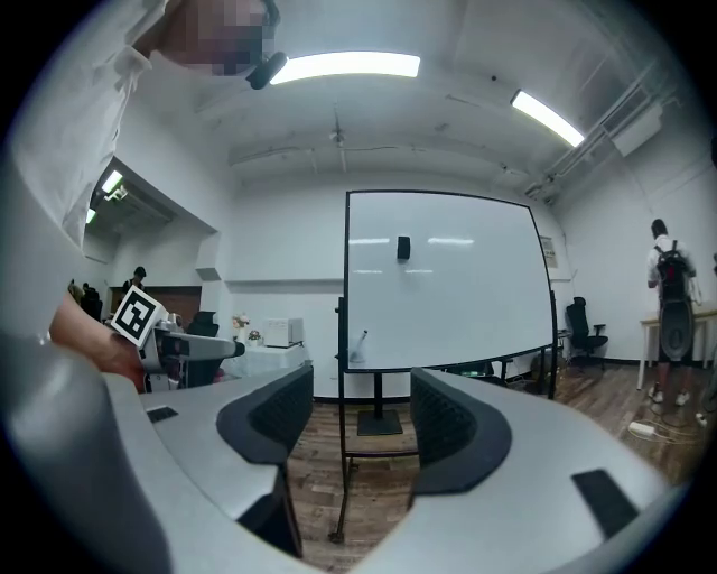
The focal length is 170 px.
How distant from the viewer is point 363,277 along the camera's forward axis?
76.8cm

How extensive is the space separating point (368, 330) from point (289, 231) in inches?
76.21

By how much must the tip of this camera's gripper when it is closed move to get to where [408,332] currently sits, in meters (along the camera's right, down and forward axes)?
(0.221, 0.159, 0.607)

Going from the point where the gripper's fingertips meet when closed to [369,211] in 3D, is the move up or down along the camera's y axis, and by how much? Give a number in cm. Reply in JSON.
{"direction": "up", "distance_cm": 42.9}

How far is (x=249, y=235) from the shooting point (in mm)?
2132

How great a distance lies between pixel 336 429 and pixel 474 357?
1449 mm

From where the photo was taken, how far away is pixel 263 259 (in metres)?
2.073

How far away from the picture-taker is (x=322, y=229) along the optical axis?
212.8cm

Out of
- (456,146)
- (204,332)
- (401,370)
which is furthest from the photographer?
(456,146)

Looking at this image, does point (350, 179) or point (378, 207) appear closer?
point (378, 207)

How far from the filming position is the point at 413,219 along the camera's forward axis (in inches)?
32.17

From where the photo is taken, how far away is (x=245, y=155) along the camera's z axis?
1.853 m

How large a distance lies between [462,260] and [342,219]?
1.732 meters

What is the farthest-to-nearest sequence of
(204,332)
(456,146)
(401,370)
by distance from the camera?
(456,146), (204,332), (401,370)

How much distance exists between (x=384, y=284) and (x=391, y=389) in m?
1.723

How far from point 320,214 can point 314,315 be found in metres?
1.331

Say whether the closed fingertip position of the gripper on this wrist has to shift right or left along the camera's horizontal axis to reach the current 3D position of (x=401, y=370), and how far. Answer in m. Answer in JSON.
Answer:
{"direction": "right", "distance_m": 0.191}

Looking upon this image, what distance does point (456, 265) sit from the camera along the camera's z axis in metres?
0.763

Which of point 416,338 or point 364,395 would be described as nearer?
point 416,338

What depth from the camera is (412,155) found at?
78.67 inches

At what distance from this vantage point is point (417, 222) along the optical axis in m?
0.813

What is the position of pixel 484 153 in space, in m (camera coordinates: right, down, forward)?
(1.890, -1.983, 1.828)

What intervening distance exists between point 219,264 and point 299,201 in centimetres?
142.3

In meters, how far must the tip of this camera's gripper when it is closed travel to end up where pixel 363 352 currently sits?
0.643

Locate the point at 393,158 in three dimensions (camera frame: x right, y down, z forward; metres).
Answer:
(0.489, -1.792, 2.077)

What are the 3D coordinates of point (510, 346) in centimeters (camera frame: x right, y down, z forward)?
(77.3, 32.3, 67.0)

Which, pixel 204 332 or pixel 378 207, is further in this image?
pixel 204 332
